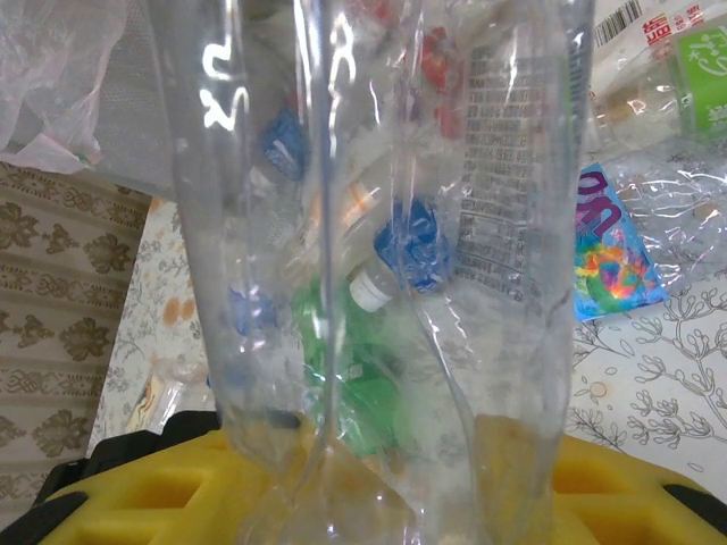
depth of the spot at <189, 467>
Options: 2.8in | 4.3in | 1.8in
2.8in

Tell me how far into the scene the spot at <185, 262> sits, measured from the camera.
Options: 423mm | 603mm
603mm

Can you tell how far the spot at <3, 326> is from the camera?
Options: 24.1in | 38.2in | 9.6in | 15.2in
24.1in

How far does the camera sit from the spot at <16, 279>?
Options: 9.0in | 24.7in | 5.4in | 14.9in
24.7in

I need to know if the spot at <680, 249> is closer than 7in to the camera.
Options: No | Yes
No

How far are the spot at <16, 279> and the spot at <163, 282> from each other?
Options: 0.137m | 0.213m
0.213m

